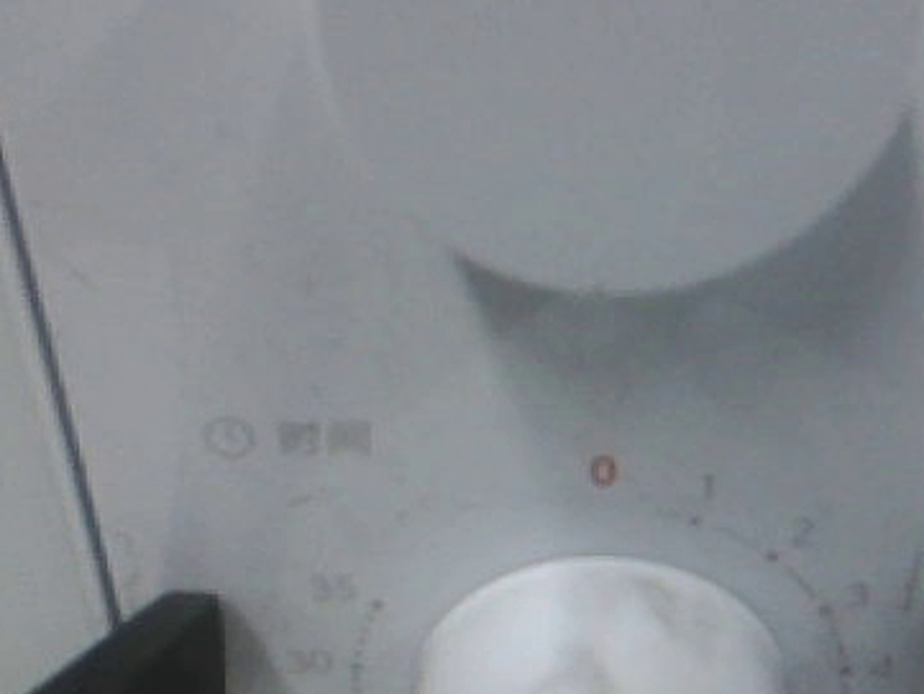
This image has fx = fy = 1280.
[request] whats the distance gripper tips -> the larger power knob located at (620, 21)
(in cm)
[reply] I'd put it at 6.8 cm.
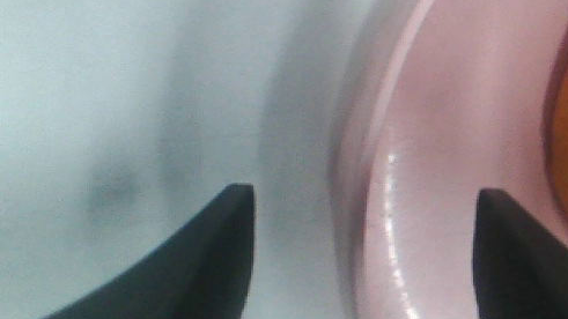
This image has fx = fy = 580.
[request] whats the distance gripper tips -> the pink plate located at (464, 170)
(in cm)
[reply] I'd put it at 5.0 cm.
